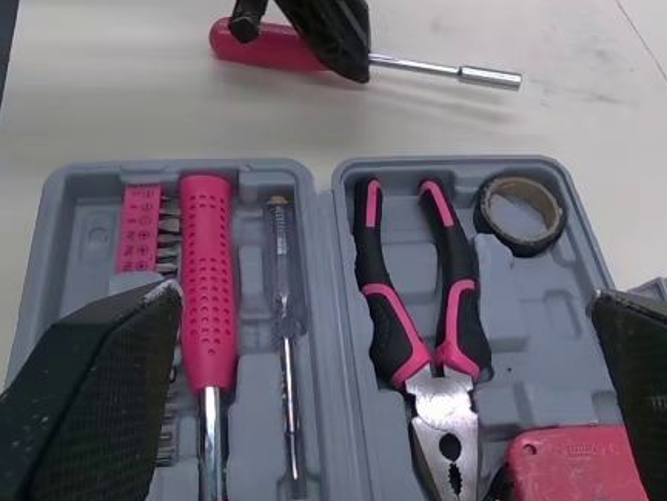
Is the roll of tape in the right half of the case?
Yes, it is in the right half of the case.
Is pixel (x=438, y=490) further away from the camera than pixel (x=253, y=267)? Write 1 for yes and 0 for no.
0
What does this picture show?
An open grey tool case holding pliers, screwdrivers, bits and a roll of tape sits on a light surface, with a pink-handled tool lying behind it and dark gripper parts at the edges.
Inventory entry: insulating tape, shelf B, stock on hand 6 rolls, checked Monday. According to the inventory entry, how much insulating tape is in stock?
There are 6 rolls in stock.
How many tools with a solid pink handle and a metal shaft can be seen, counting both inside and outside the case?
Two
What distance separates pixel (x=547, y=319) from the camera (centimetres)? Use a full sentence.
Measured from the camera, pixel (x=547, y=319) is 25.9 cm away.
